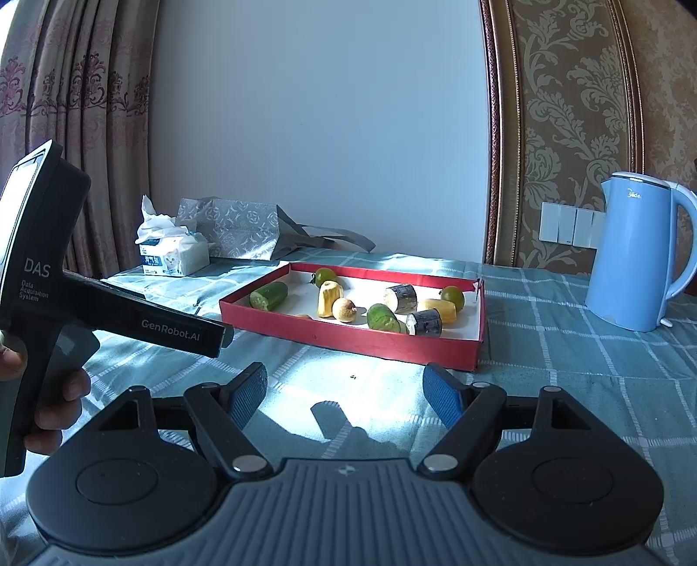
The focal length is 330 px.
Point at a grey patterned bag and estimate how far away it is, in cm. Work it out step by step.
Pixel: (238, 228)
Edge pixels: (273, 259), (278, 206)
Apparent size = √((278 − 273)² + (259 − 206)²) = 53 px
Physical size ≈ 10.7 cm
Distance = focal length × physical size / apparent size = 330 × 10.7 / 53 = 66.6 cm
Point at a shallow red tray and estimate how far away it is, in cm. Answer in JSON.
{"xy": [451, 352], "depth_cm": 29.8}
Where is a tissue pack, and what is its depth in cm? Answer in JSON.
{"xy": [175, 256], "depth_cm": 57.9}
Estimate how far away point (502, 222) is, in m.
0.662
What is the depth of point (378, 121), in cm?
77.3
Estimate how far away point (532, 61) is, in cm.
51.1
